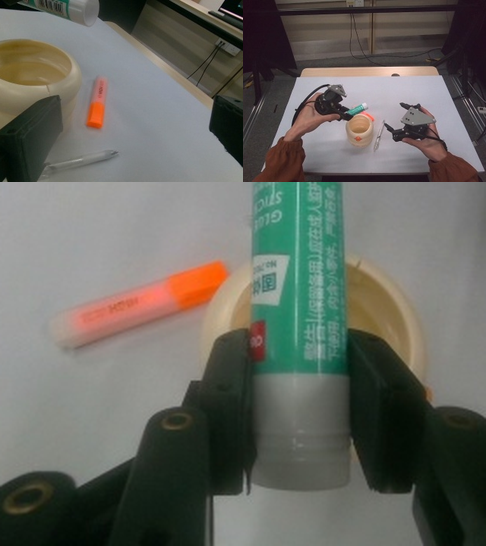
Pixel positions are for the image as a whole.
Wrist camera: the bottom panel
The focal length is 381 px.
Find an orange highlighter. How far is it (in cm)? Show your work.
Location: (138, 303)
Opposite edges: (135, 288), (148, 321)
Size in the image = sqrt((148 - 135)^2 + (321 - 288)^2) = 35 px
True size: about 2.3 cm
Depth = focal length * true size / size in the image = 381 * 2.3 / 35 = 25.0 cm
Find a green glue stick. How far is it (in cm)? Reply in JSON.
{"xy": [301, 294], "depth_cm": 8.9}
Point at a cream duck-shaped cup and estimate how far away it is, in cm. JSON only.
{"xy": [392, 313], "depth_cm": 17.4}
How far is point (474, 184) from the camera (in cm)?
32.4
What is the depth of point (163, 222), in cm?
28.4
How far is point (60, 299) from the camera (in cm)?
25.8
